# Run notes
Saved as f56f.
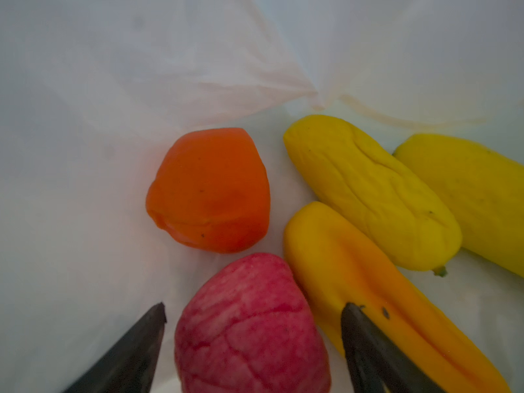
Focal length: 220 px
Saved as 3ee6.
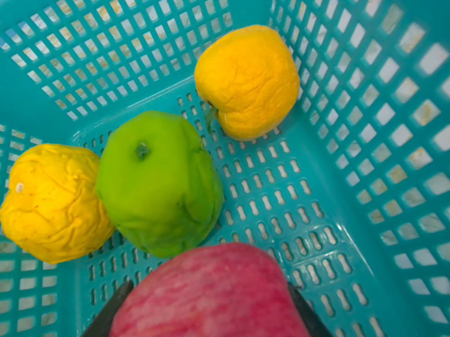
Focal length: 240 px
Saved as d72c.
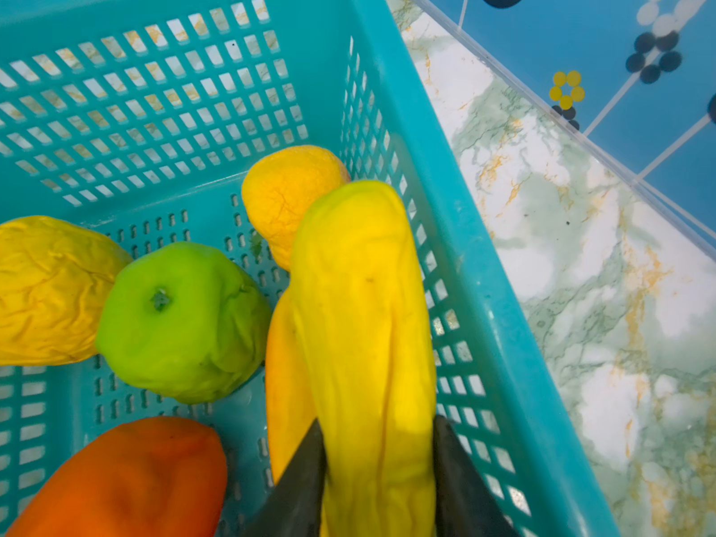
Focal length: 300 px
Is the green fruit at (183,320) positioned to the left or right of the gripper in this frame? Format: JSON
{"result": "left"}

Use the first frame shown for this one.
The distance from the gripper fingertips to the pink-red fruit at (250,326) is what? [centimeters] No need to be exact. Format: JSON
{"result_cm": 1}

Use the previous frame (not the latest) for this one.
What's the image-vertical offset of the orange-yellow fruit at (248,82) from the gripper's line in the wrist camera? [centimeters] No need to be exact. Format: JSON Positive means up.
{"up_cm": 6}

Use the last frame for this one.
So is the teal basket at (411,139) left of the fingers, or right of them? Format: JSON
{"result": "right"}

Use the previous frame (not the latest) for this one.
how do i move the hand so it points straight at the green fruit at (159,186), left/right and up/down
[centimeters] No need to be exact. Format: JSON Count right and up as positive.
{"right_cm": -2, "up_cm": 3}

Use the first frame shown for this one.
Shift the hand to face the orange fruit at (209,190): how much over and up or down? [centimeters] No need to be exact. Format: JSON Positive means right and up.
{"right_cm": -2, "up_cm": 3}

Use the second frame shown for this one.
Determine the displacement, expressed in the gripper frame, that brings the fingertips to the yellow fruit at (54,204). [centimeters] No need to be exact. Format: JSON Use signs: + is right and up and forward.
{"right_cm": -8, "up_cm": 1, "forward_cm": 4}

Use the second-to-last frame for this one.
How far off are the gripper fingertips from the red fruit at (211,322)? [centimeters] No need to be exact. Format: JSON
{"result_cm": 4}

